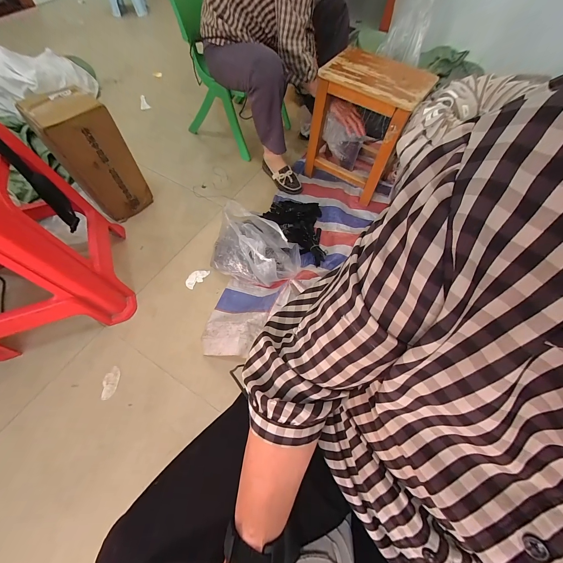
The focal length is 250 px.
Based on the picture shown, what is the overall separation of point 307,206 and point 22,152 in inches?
31.83

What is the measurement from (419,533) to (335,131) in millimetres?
1058

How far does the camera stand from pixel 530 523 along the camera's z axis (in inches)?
6.19

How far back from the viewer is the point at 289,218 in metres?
0.923

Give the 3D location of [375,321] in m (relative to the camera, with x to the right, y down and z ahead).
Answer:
(0.069, 0.030, 0.183)

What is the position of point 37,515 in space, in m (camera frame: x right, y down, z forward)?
(-0.558, 0.535, 0.569)

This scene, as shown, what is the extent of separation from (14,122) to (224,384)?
1.476m

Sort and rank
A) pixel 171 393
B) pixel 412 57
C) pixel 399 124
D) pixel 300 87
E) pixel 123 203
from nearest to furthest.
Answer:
pixel 171 393
pixel 399 124
pixel 300 87
pixel 123 203
pixel 412 57

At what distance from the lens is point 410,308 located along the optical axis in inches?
6.63

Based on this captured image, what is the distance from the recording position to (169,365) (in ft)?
2.428

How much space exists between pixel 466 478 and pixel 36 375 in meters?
1.009

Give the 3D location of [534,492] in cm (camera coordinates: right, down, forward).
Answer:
(16.4, 13.7, 16.1)

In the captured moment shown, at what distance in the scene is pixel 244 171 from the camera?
114.7 cm

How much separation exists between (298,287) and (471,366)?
0.645 m

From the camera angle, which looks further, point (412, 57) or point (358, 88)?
point (412, 57)

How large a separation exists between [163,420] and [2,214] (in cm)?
58.0

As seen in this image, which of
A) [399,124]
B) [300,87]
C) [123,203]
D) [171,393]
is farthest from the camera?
[123,203]

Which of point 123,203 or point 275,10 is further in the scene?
point 123,203

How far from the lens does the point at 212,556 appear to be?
266 millimetres

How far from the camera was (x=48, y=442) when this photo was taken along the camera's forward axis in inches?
25.31

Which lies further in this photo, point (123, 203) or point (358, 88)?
point (123, 203)

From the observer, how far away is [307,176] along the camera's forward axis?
112.1cm

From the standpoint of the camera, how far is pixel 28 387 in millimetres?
705
